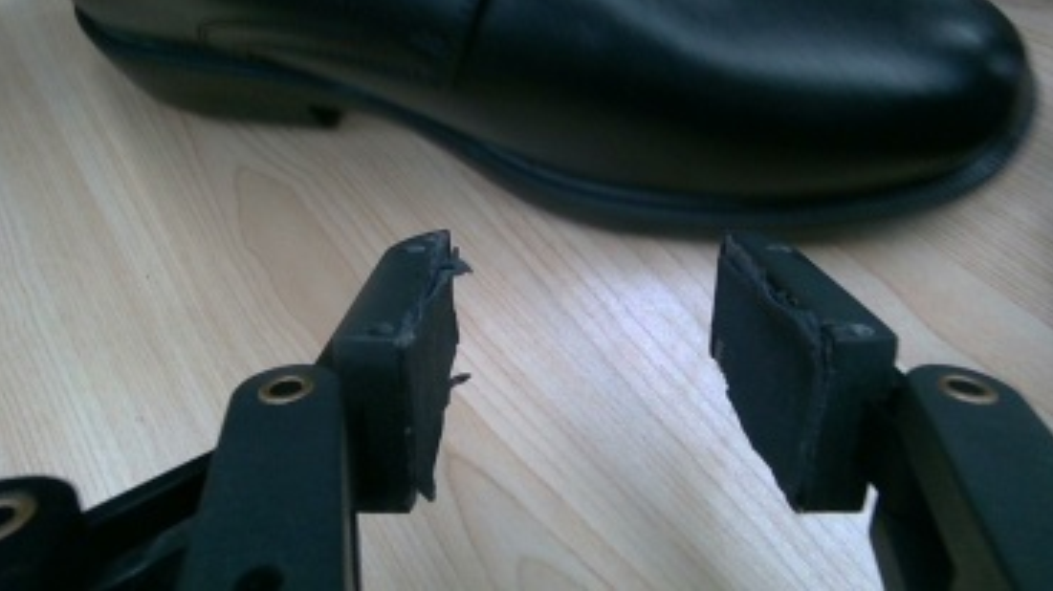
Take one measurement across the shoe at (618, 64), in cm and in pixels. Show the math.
Real size ≈ 27.2 cm
Endpoints: (116, 64), (1028, 64)
Size in pixels = 1028 - 116 = 912 px
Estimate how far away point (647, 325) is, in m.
0.17
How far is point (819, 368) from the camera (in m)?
0.07
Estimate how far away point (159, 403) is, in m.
0.18
